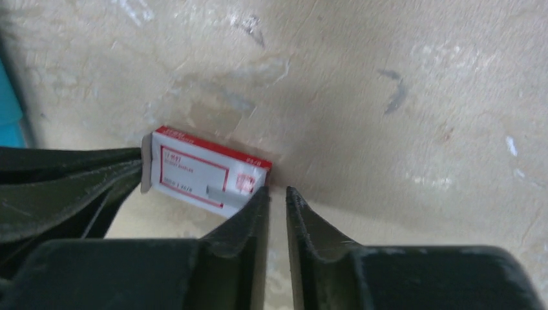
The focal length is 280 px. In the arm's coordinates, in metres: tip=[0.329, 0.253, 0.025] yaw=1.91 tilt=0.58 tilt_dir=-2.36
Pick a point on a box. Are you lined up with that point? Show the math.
Box: at (208, 174)
Spot straight below the gripper: (282, 197)
Error right in the picture ≈ -0.039 m
Error up in the picture ≈ 0.015 m
Picture right, in the arm's axes = (cos(yaw), sin(yaw)) = (cos(1.91), sin(1.91)) = (-0.333, 0.943)
Picture up, in the arm's axes = (-sin(yaw), cos(yaw)) = (-0.943, -0.333)
Move = error right × picture right + error up × picture up = -0.039 × (-0.333, 0.943) + 0.015 × (-0.943, -0.333) = (-0.001, -0.042) m
Target = tip + move = (0.329, 0.253) + (-0.001, -0.042) = (0.328, 0.211) m
Length of the move = √((-0.001)² + (-0.042)²) = 0.042 m
Lined up (within 0.02 m)? 0.042 ≥ 0.02, so no
